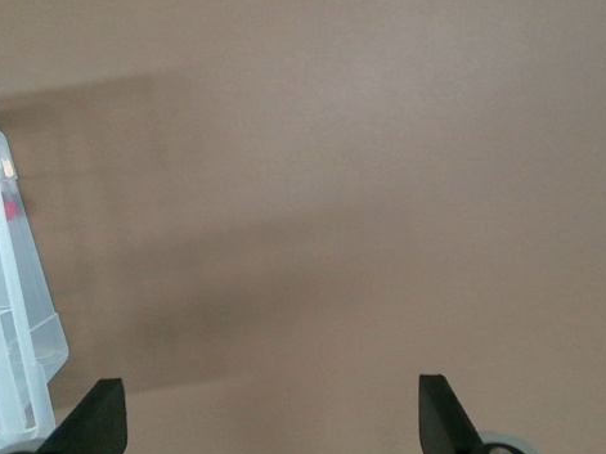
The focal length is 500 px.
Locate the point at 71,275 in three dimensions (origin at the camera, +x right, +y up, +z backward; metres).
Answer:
(-0.315, -0.066, -0.680)

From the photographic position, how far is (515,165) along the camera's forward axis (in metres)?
0.626

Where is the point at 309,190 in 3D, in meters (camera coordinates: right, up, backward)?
(0.008, 0.047, -0.644)

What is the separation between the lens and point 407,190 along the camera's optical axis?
638 mm

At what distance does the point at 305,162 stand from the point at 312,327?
0.221 meters

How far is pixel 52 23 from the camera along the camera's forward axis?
62.1cm

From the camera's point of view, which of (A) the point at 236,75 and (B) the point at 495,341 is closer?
(A) the point at 236,75

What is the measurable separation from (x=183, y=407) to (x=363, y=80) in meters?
0.507

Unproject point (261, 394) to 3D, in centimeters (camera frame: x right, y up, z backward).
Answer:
(-5.7, -23.1, -69.8)

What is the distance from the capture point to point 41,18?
620 millimetres

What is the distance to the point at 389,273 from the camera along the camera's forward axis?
659mm

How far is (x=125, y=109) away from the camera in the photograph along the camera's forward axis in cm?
63.6

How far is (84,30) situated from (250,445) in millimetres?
602

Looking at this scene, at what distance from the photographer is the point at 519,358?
671mm

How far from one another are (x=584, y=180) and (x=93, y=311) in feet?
2.205

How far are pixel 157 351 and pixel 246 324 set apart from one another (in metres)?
0.131

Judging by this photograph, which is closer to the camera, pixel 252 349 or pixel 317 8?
pixel 317 8

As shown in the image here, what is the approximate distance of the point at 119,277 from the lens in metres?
0.677

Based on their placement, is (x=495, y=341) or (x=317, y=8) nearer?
(x=317, y=8)

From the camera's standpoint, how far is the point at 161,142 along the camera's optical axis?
641 millimetres

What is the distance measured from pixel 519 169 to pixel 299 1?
13.67 inches
